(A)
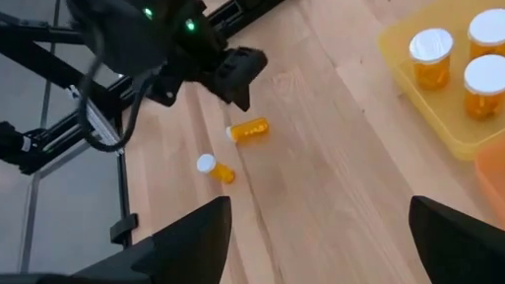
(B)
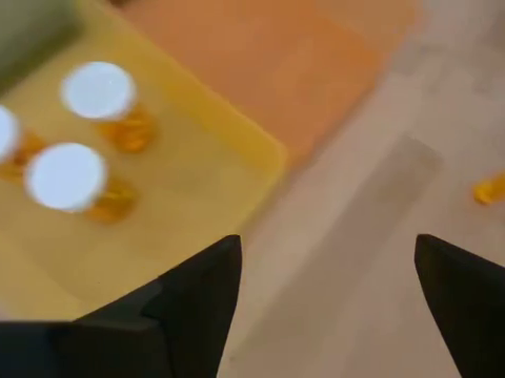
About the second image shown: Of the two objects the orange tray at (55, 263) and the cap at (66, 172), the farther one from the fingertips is the orange tray.
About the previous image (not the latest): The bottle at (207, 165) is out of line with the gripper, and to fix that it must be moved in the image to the right.
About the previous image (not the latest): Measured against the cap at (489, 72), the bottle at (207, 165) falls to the left in the image.
